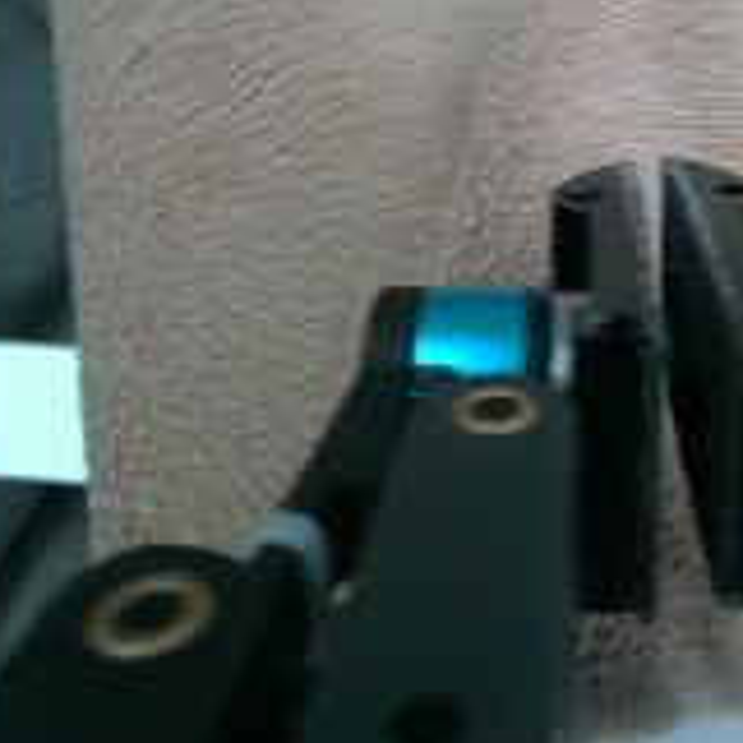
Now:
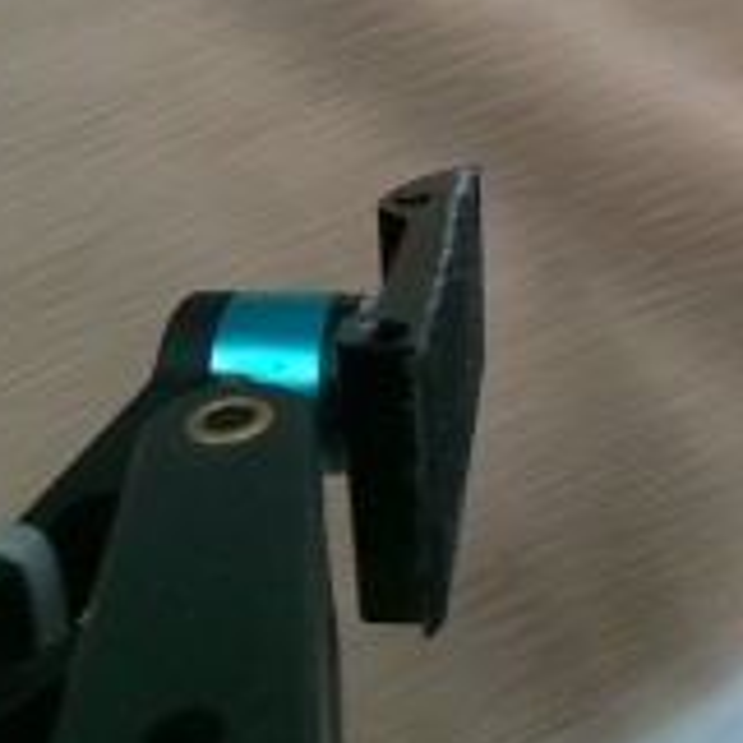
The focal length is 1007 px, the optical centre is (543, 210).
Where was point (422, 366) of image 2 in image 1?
on the gripper
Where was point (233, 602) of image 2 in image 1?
on the gripper
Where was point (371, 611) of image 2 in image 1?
on the gripper
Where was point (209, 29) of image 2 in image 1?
out of view
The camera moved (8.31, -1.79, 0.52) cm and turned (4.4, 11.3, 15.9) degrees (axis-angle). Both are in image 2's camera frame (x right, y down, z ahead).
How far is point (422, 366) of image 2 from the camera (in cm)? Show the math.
Match in image 1: it moves with the camera, so can't triangulate
Depth by eye ≈ 7.5 cm
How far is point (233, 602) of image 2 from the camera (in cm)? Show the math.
Match in image 1: it moves with the camera, so can't triangulate
Depth by eye ≈ 5.4 cm
